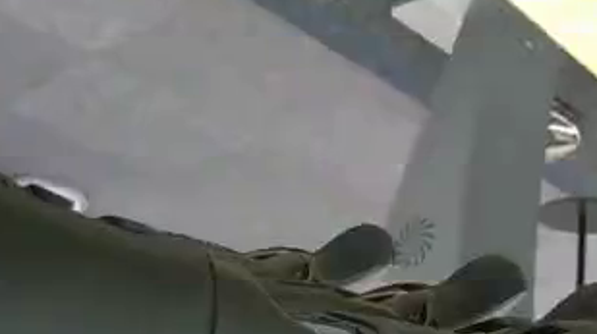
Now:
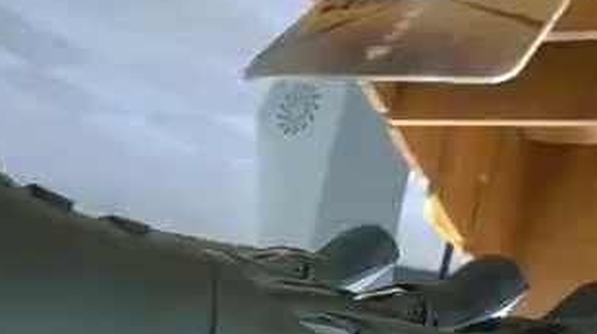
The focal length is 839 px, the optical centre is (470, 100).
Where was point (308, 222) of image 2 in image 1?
out of view
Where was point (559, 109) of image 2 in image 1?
out of view
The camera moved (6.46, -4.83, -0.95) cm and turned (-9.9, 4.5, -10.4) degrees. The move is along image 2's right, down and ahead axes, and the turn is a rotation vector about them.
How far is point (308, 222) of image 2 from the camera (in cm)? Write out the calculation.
Same point in image 1: out of view, so can't triangulate
Depth by eye ~ 126.0 cm
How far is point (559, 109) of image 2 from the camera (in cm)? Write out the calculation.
Same point in image 1: out of view, so can't triangulate
Depth by eye ~ 19.0 cm
